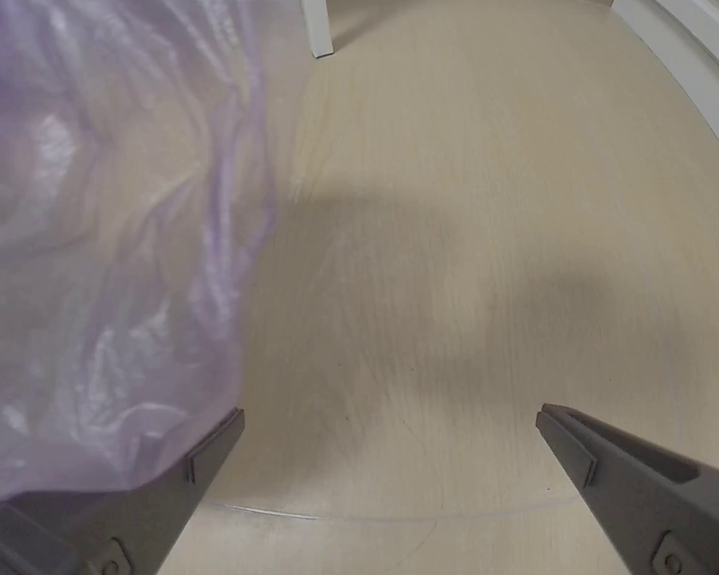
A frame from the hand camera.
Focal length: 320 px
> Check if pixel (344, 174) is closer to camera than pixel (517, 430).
No.
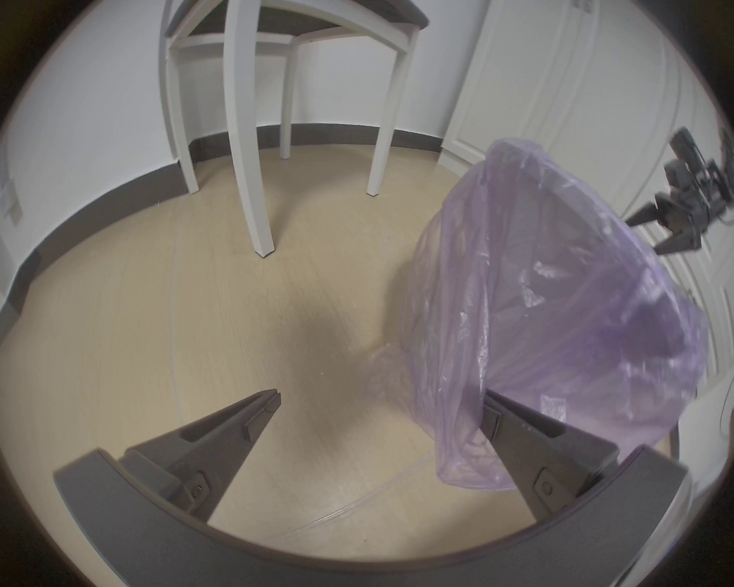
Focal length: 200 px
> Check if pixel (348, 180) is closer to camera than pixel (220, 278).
No.
